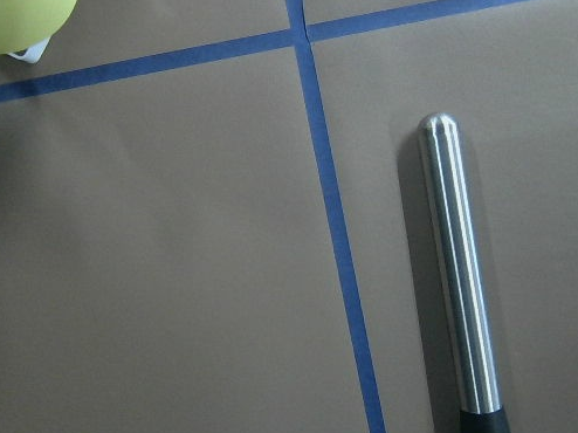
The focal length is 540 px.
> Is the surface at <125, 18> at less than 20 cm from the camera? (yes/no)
No.
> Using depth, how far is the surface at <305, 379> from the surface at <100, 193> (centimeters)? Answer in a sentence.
The direct distance between the surface at <305, 379> and the surface at <100, 193> works out to 16.4 cm.
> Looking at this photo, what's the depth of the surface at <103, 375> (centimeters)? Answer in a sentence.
The camera sees the surface at <103, 375> at a depth of 32.9 cm.
